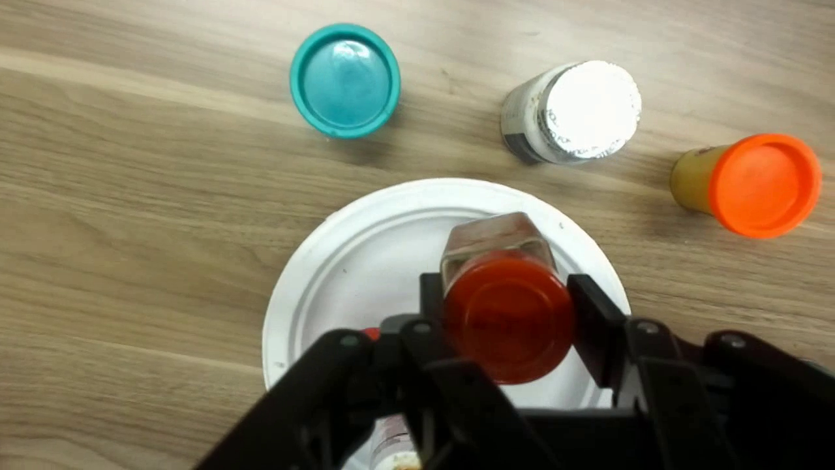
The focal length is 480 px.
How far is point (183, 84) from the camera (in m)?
0.271
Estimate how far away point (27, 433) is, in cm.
30.9
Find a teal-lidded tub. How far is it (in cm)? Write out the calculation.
Position in the image: (345, 79)
Opposite edges: (289, 81), (400, 81)
Size in pixels = 400 - 289 = 111 px
Physical size ≈ 5.0 cm
Distance = focal length · physical size / size in pixels = 480 · 5.0 / 111 = 21.6 cm
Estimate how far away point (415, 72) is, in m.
0.273
